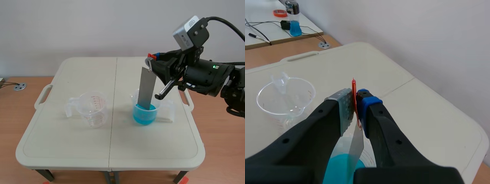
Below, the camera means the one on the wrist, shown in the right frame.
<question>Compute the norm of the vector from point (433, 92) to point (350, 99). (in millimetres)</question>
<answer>Around 426 mm, point to point.</answer>
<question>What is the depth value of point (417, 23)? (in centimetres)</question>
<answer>Looks like 57.4 cm.</answer>
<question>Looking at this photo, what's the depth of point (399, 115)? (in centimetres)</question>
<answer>Maybe 39.3 cm.</answer>
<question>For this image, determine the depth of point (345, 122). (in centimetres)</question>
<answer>11.5 cm or so.</answer>
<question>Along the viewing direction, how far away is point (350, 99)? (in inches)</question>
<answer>I'd say 4.7 in.</answer>
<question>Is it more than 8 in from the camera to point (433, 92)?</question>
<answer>yes</answer>
